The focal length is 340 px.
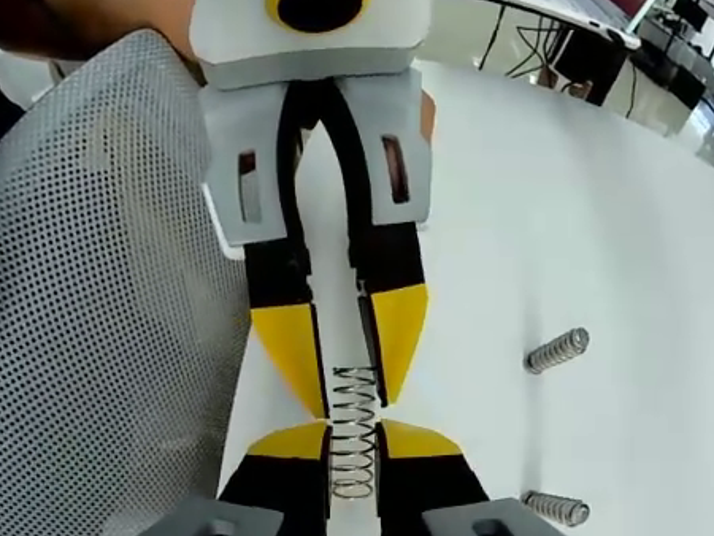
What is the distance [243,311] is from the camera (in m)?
0.229

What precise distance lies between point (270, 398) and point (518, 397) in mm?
156

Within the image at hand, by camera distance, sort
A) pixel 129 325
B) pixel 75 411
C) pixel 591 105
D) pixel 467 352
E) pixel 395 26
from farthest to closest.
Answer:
pixel 591 105
pixel 467 352
pixel 129 325
pixel 75 411
pixel 395 26

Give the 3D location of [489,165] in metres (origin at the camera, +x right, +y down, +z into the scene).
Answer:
(0.125, -0.097, 0.289)

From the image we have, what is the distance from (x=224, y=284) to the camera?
0.213 m

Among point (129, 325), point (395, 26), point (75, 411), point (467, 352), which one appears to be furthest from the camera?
point (467, 352)

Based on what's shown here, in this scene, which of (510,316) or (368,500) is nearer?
(368,500)

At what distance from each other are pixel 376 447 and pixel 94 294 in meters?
0.146

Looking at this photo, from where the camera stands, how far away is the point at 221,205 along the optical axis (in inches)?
4.24

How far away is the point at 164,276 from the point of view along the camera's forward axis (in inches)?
6.68

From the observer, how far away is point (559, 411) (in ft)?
0.591

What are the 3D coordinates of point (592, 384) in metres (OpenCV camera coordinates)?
(0.171, 0.082, 0.188)

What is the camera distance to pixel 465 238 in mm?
246

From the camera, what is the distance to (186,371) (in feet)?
0.600

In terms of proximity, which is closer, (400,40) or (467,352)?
(400,40)

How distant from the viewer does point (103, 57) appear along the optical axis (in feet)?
0.354

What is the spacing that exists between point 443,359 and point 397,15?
0.184 meters

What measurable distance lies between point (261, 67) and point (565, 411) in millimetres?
252

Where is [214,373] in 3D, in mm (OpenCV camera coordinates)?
(-96, 71, 205)

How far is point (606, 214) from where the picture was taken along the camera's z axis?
0.268 meters

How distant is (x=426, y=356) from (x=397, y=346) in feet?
0.309

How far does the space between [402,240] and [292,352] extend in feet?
0.177

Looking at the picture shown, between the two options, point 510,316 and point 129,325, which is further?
point 510,316
